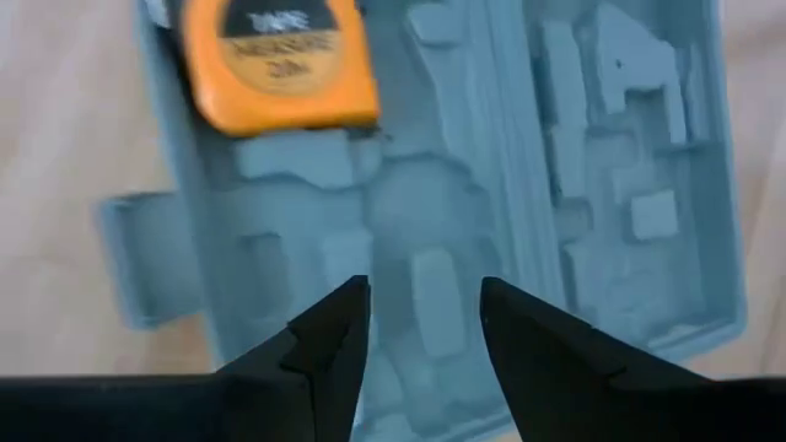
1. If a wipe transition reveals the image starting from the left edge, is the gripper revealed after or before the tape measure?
After
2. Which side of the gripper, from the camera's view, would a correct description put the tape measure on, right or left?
Left
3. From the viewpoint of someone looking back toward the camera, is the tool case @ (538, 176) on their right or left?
Left
